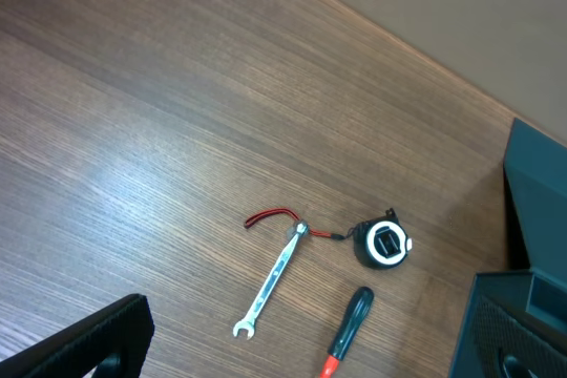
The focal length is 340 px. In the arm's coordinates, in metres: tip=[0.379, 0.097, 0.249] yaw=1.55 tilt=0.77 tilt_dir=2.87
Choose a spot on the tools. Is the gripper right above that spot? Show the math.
Tools: at (347, 328)
Going straight down, the gripper lands at: (250, 294)
Gap right in the picture ~ 0.098 m
Gap up in the picture ~ -0.033 m
Picture right, in the arm's axes = (cos(yaw), sin(yaw)) = (cos(1.55), sin(1.55)) = (0.021, 1.000)
Picture up, in the arm's axes = (-sin(yaw), cos(yaw)) = (-1.000, 0.021)
Move = gap right * picture right + gap up * picture up = 0.098 * (0.021, 1.000) + (-0.033) * (-1.000, 0.021) = (0.035, 0.097) m
Target = tip + move = (0.379, 0.097) + (0.035, 0.097) = (0.414, 0.194) m
Distance to move = sqrt(0.035**2 + 0.097**2) = 0.103 m
Lined up (within 0.02 m)? 0.103 >= 0.02, so no
